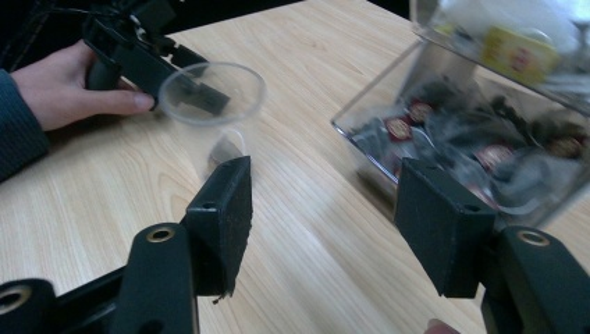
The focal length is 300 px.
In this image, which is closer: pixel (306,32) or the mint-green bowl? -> Not found.
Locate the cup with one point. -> (212,98)
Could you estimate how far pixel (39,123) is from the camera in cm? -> 24.7 cm.
